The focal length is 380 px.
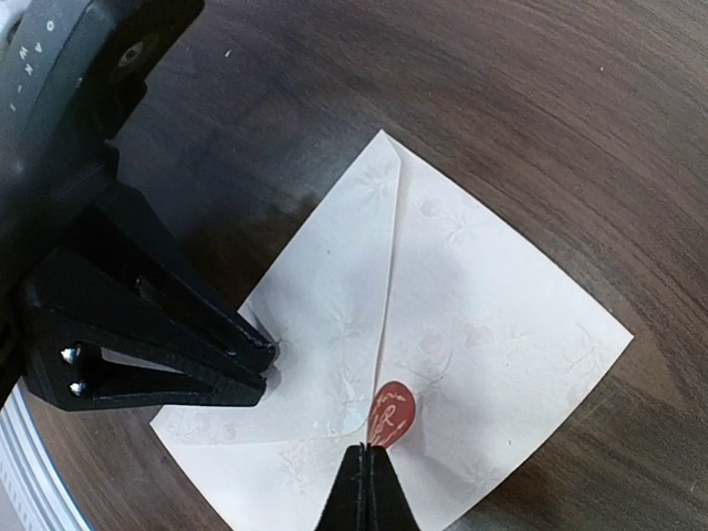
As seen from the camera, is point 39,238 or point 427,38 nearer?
point 39,238

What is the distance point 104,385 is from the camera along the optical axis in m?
0.10

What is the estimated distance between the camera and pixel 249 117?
156 millimetres

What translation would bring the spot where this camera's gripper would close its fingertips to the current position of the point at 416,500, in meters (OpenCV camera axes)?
(0.018, 0.026, 0.017)

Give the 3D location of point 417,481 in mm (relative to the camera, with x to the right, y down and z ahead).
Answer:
(19, 73, 110)

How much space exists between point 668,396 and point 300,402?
5.10 inches

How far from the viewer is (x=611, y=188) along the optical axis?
107 mm

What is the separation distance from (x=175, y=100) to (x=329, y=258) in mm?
135

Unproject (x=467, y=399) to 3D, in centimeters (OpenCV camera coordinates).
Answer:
(3.4, 4.3, 11.0)

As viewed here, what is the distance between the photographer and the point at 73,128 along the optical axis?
60mm

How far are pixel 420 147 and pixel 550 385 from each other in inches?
3.63

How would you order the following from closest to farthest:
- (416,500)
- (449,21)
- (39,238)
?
(39,238)
(416,500)
(449,21)

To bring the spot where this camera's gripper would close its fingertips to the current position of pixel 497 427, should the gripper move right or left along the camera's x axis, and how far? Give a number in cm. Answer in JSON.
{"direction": "right", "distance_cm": 4.2}

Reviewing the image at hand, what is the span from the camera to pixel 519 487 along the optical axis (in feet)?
0.33

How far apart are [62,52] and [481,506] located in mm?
161

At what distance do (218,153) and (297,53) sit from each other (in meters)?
0.06

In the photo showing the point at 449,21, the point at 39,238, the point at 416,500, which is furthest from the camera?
the point at 449,21

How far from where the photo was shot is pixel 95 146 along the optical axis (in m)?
0.07

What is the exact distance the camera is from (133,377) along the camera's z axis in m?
0.11

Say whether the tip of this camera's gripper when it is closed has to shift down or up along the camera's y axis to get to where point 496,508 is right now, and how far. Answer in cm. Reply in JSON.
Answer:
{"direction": "down", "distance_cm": 2.7}

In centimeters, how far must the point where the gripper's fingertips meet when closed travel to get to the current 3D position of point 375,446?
0.9

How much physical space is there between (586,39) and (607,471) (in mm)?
163

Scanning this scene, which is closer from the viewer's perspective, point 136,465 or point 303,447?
point 303,447

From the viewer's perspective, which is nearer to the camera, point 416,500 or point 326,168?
point 416,500

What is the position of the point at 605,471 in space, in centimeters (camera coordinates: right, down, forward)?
(8.2, 6.9, 9.2)

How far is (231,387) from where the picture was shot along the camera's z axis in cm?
11.0

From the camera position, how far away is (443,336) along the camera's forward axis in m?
0.12
